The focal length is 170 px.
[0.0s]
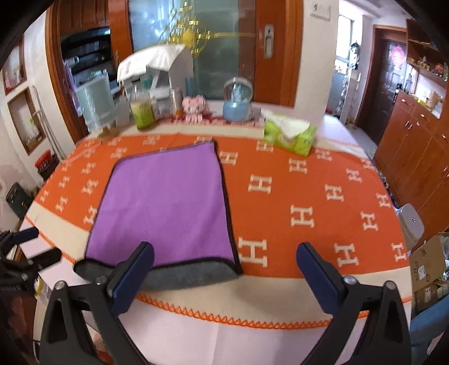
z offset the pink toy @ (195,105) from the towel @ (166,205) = 21.7 cm.
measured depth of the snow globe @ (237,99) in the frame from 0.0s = 49.9 cm.
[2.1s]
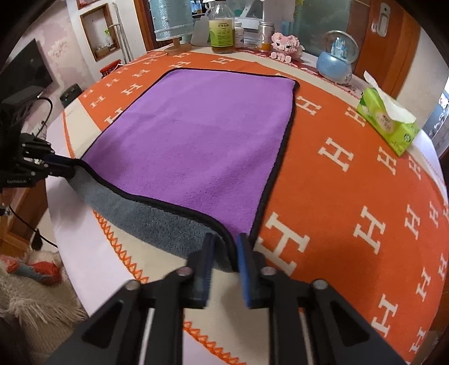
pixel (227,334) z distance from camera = 11.1 cm.
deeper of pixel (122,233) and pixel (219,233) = Pixel (122,233).
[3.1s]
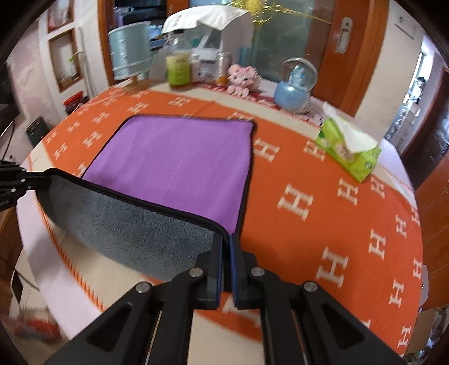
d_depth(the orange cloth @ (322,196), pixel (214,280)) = 16.6 cm.
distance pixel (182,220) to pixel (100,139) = 32.3 cm.
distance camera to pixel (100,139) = 29.9 cm.
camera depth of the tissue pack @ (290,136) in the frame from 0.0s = 37.3 cm.
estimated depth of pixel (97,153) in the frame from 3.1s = 27.3 cm.
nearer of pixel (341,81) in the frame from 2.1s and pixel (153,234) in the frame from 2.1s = Pixel (153,234) in the frame from 2.1s.
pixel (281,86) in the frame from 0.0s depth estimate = 62.2 cm.
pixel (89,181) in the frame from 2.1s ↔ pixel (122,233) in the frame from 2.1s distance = 9.3 cm.
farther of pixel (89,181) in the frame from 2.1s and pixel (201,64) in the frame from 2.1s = Pixel (201,64) in the frame from 2.1s.
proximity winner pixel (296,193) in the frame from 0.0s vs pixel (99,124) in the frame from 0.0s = Pixel (296,193) in the frame from 0.0s.
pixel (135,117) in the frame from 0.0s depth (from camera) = 48.8 cm.
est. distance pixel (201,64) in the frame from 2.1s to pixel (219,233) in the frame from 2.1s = 42.6 cm.
